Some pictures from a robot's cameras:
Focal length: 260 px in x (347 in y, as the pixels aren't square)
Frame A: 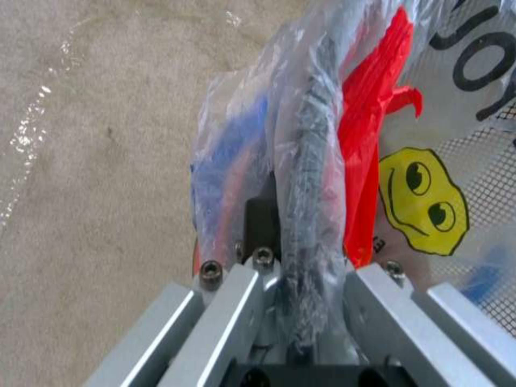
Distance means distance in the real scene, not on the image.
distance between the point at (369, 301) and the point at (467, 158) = 149 mm
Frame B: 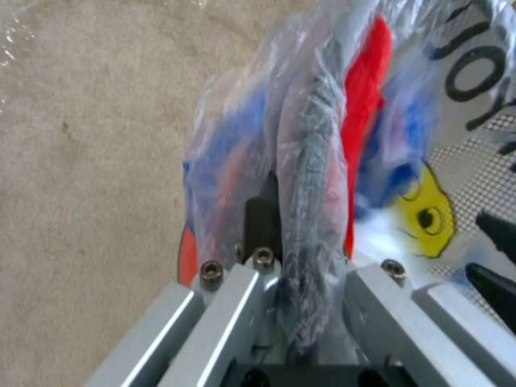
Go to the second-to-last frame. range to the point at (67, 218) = 420 mm
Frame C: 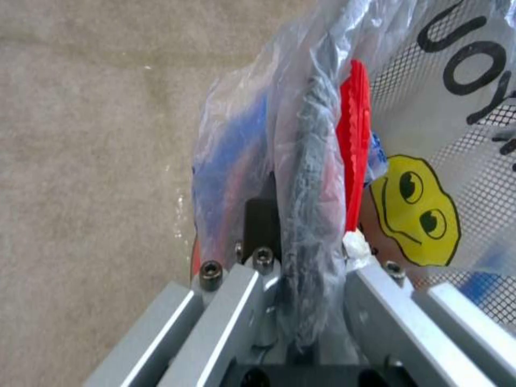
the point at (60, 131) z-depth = 493 mm
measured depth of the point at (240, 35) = 780 mm
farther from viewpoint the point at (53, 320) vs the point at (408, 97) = The point at (53, 320)
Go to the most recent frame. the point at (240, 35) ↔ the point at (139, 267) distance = 571 mm
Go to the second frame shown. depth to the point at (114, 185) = 453 mm
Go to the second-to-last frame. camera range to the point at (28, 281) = 370 mm
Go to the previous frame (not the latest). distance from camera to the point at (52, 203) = 409 mm
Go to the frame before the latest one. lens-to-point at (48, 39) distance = 482 mm
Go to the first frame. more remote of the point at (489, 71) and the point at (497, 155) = The point at (497, 155)
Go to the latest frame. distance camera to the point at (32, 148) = 466 mm
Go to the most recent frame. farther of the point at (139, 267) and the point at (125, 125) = The point at (125, 125)
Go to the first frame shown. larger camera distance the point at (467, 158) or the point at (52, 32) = The point at (52, 32)
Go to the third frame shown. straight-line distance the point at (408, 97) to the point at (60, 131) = 571 mm
